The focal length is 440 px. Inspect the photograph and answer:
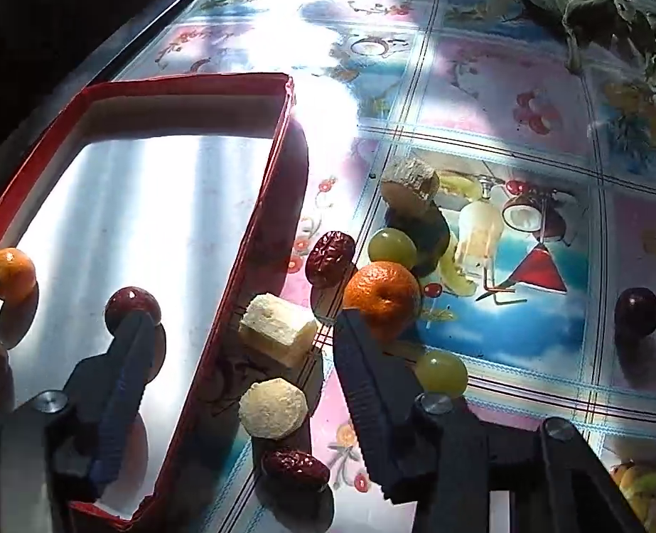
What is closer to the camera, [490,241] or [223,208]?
[490,241]

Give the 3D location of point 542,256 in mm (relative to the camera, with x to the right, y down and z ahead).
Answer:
(122, -2, 225)

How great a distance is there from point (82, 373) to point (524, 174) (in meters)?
0.260

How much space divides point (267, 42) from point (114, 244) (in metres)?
0.242

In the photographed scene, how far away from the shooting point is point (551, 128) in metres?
0.273

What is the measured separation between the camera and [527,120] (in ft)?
0.917

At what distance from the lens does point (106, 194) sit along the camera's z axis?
0.282 metres

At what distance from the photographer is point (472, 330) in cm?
21.0

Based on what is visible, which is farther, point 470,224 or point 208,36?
point 208,36

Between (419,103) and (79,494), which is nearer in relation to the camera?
(79,494)

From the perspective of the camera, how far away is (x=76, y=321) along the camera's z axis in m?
0.228

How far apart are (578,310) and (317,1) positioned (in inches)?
15.43

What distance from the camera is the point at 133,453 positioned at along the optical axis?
187 millimetres

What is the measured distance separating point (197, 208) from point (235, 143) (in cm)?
5.9

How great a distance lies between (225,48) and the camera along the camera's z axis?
1.231ft

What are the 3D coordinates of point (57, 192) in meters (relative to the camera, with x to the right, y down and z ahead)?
(-0.209, -0.055, 0.291)

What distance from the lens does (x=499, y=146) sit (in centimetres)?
26.9
